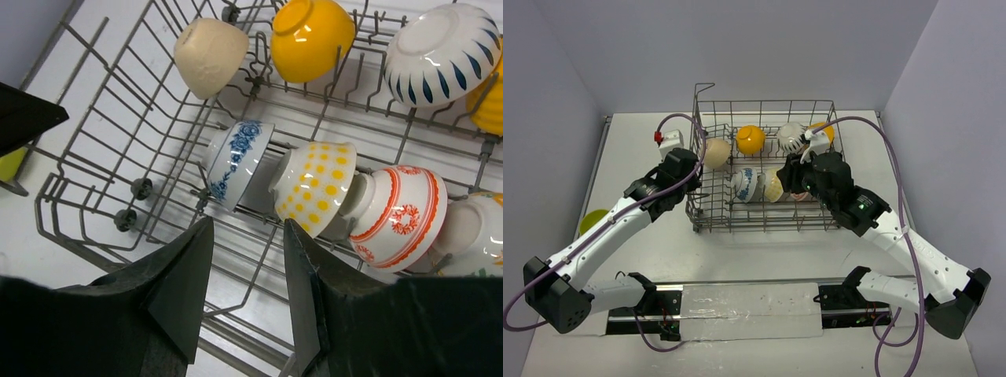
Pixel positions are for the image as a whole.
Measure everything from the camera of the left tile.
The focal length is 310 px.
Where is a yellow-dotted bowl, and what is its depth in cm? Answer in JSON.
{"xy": [315, 189], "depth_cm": 29.4}
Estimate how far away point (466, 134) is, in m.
0.36
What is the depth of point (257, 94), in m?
0.46
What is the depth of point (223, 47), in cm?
38.3
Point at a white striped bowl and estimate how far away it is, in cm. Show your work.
Location: (440, 51)
Endpoints: (419, 17), (464, 95)
Apparent span = √((464 - 419)² + (95 - 17)²) = 90 px
Real span ≈ 9.3 cm
Depth = focal length · real span / apparent span = 310 · 9.3 / 90 = 32.0 cm
